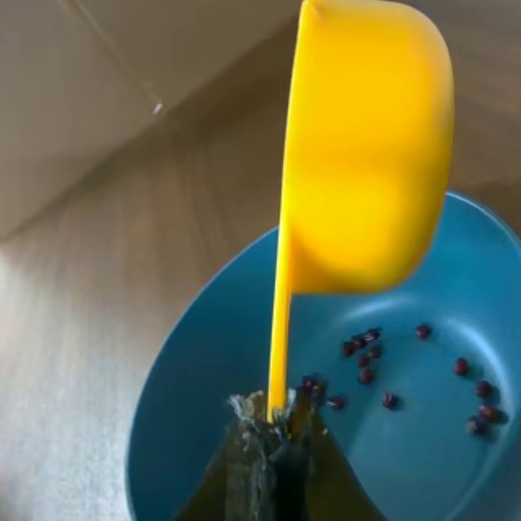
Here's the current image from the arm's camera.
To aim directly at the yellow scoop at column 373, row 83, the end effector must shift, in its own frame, up.
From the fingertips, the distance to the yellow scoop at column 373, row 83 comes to 2.5in.
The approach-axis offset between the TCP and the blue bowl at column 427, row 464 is 3.1in.
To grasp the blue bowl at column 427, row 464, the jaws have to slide right.
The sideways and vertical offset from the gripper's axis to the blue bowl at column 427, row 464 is 2.2in to the right and 3.9in down.
